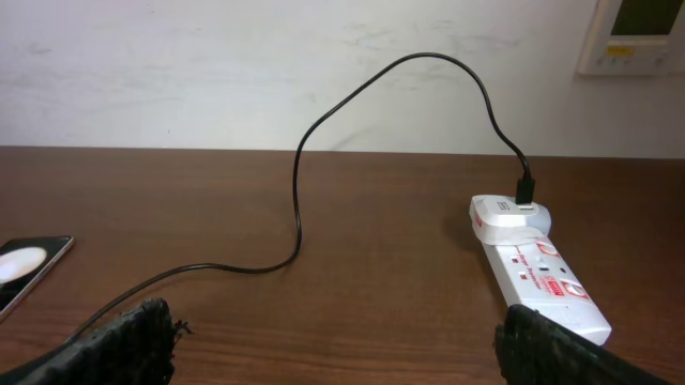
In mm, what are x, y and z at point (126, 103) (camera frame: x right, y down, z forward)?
(-376, -156, 610)

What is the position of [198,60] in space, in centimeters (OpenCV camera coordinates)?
(-23.1, -21.5, 56.8)

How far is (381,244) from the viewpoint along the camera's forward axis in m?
0.397

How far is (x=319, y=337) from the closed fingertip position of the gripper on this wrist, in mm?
213

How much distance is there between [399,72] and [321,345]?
43.6cm

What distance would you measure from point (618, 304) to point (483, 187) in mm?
226

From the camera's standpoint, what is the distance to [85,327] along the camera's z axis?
0.296 m

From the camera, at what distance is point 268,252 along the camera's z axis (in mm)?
385

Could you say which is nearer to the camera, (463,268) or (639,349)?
(639,349)

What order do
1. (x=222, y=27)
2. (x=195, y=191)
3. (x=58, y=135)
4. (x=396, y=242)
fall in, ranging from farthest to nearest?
(x=58, y=135), (x=222, y=27), (x=195, y=191), (x=396, y=242)

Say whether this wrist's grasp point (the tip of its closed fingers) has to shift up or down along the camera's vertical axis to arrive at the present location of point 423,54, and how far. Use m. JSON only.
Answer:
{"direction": "up", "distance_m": 0.240}

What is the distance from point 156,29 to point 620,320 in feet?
2.286

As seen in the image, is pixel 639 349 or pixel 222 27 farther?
pixel 222 27

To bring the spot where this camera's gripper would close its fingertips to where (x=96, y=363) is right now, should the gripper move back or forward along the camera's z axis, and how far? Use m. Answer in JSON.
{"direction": "back", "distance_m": 0.028}

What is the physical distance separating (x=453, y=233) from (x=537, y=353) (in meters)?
0.346

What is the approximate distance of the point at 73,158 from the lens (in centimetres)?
61.4

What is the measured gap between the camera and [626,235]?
40.6 cm

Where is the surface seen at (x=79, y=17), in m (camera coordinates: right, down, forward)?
(-0.412, -0.276, 0.545)

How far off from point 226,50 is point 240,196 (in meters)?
0.246

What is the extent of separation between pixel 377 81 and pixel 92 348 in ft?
1.818

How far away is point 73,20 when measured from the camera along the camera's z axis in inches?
21.58

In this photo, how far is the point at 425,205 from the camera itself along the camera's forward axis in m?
0.468

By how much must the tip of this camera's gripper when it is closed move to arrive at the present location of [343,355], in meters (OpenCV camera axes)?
(0.003, 0.095, 0.179)

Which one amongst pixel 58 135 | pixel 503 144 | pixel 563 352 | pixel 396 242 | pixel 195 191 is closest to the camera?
pixel 563 352

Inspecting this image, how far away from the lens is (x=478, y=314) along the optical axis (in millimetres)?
307

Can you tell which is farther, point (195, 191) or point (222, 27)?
point (222, 27)

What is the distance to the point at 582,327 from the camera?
26.7 centimetres
